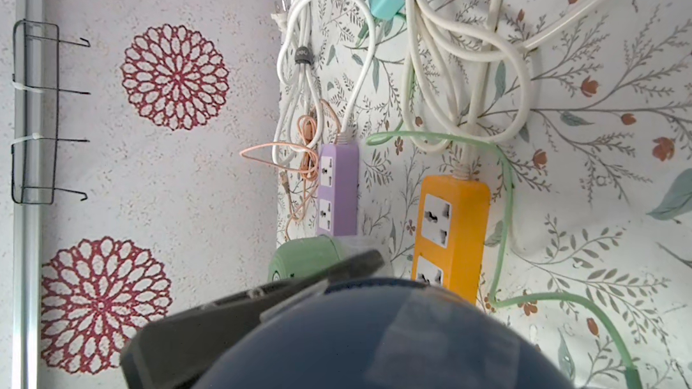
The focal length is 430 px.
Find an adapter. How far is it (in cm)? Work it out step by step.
Location: (452, 213)
Edges: (417, 233), (483, 242)
Span in pixels = sqrt((483 - 417)**2 + (242 - 233)**2) = 67 px
True span ~ 5.4 cm
Depth = focal length * true span / span in pixels = 430 * 5.4 / 67 = 34.7 cm
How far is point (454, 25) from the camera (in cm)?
33.2
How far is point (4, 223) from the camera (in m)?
0.636
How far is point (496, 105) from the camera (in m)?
0.326
